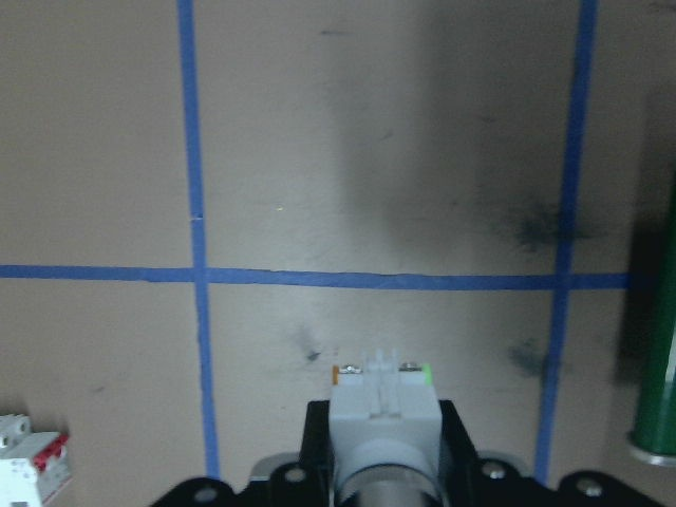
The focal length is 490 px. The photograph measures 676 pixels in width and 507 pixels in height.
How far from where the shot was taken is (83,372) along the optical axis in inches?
14.51

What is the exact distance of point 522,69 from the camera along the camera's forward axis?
0.961ft

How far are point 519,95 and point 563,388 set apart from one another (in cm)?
19.6

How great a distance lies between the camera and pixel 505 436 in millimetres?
345

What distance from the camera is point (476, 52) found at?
11.56 inches

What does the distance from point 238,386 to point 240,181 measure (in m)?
0.15

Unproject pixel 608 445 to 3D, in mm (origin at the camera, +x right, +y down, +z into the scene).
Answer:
(184, 136, 338)

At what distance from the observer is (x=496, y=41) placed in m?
0.29

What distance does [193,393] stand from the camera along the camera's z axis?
1.189 ft

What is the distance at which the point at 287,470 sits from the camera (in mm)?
113

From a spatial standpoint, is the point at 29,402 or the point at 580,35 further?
the point at 29,402

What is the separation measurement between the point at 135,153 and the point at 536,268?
0.28 metres

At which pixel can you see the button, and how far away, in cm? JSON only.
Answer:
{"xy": [383, 401], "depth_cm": 13.9}

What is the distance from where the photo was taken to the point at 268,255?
33.4 centimetres

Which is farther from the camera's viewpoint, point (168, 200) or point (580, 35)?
point (168, 200)

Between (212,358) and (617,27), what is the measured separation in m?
0.34

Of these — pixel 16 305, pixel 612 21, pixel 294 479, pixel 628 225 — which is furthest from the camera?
pixel 16 305

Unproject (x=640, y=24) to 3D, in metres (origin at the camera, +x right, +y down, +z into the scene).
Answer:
(0.172, -0.131, 0.281)
